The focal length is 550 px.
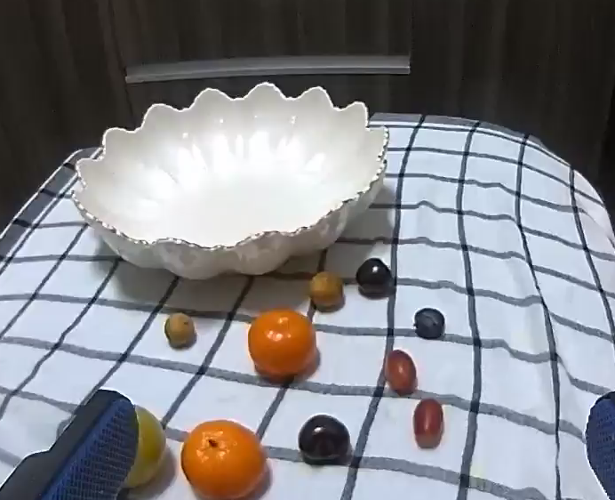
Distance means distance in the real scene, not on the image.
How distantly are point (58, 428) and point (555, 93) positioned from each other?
1006 mm

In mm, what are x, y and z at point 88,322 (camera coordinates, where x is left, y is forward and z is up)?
(174, 409, -58)

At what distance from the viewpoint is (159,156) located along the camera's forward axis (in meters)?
0.55

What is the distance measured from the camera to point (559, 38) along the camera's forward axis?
0.90 metres

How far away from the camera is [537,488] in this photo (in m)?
0.26

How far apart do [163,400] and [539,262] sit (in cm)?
30.1

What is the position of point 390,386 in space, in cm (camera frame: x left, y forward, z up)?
(-5.1, 33.4, -8.6)

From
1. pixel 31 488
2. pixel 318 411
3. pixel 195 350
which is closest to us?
pixel 31 488

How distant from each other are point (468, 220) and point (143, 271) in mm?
287

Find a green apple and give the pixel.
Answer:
(147, 447)

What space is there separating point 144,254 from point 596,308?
335 mm

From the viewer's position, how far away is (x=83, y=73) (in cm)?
107.9

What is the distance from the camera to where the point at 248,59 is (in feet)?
3.36

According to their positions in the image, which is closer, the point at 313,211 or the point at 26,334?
the point at 26,334

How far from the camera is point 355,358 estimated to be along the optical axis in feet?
1.18

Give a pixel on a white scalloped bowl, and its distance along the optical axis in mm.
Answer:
[231,188], 540 mm

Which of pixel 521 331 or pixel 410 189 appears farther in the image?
pixel 410 189

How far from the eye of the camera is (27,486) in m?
0.07

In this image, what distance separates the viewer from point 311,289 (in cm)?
39.7
